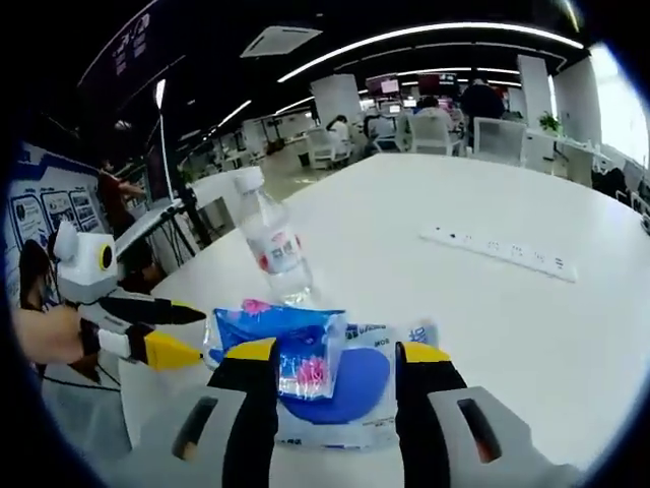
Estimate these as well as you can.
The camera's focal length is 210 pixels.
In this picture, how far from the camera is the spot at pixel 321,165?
The spot at pixel 321,165 sits about 3.37 m away.

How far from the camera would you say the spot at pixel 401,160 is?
About 0.78 m.

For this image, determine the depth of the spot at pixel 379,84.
Roughly 2.57 m from the viewpoint.

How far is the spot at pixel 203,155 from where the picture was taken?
I'd estimate 4.24 m.

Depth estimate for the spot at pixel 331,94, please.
4.28 m from the camera.

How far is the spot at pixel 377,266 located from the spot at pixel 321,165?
Looks like 3.39 m.

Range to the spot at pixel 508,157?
1.17 m.

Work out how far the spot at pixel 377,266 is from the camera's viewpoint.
About 0.30 m from the camera.

